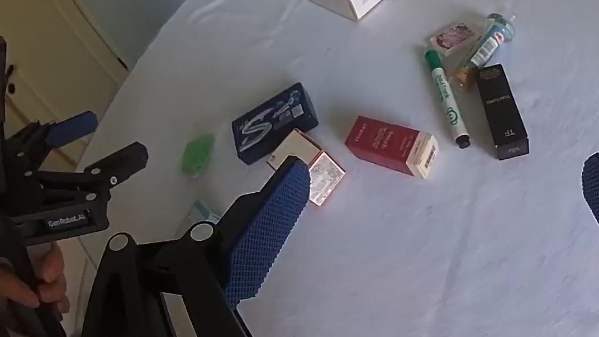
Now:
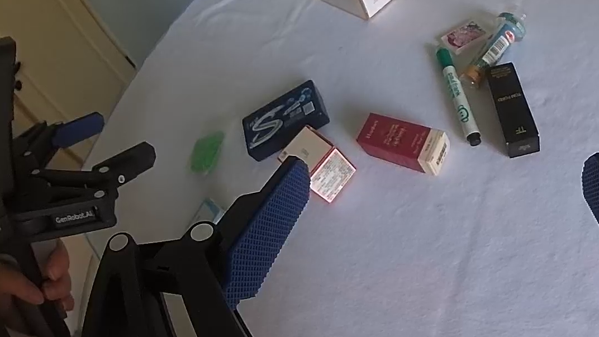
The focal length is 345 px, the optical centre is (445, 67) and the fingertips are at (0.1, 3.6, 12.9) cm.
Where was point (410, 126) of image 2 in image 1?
[398, 129]
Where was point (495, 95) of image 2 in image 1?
[484, 97]
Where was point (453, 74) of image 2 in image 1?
[442, 75]
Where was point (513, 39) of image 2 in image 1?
[502, 40]
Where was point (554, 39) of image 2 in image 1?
[544, 42]
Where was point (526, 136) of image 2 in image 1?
[515, 139]
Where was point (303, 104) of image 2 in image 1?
[292, 107]
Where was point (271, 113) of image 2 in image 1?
[260, 116]
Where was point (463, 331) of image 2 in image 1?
[453, 335]
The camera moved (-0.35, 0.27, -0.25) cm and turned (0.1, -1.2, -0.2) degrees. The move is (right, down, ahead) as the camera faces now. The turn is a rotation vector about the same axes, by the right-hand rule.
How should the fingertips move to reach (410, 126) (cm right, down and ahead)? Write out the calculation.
In image 1: (398, 129)
Lens distortion: small
Corrected for the turn = (398, 129) rotated by (-0.1, 1.2, 0.2) degrees = (405, 129)
Shift in x = 405 - 410 = -5 px, too small to triangulate
Depth by eye ≈ 26.4 cm
Right of the camera = (x - centre x) × depth / focal length = (410 - 445) × 26.4 / 345 = -2.7 cm
Down from the camera = (y - centre y) × depth / focal length = (126 - 67) × 26.4 / 345 = 4.5 cm
Offset = (right, down, depth) - fingertips = (-2.7, 4.5, 26.4) - (0.1, 3.6, 12.9) = (-2.8, 0.9, 13.5) cm
Between the fingers? no
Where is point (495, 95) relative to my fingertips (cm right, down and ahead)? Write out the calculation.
In image 1: (484, 97)
Lens distortion: small
Corrected for the turn = (484, 97) rotated by (-0.1, 1.2, 0.2) degrees = (491, 98)
Shift in x = 491 - 495 = -4 px, too small to triangulate
Depth by eye ≈ 27.4 cm
Right of the camera = (x - centre x) × depth / focal length = (495 - 445) × 27.4 / 345 = 4.0 cm
Down from the camera = (y - centre y) × depth / focal length = (95 - 67) × 27.4 / 345 = 2.2 cm
Offset = (right, down, depth) - fingertips = (4.0, 2.2, 27.4) - (0.1, 3.6, 12.9) = (3.9, -1.4, 14.5) cm
Between the fingers? no
